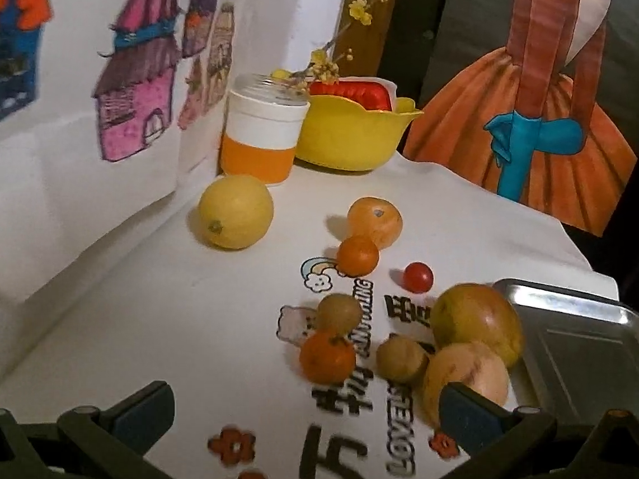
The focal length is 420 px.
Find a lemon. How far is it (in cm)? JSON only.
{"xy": [235, 208], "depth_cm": 28.5}
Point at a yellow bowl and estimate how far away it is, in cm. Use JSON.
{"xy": [341, 135], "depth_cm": 45.4}
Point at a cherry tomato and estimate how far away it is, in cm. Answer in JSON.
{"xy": [419, 276], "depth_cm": 31.0}
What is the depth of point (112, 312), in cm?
22.5
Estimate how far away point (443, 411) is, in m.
0.135
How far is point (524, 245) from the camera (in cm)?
46.3
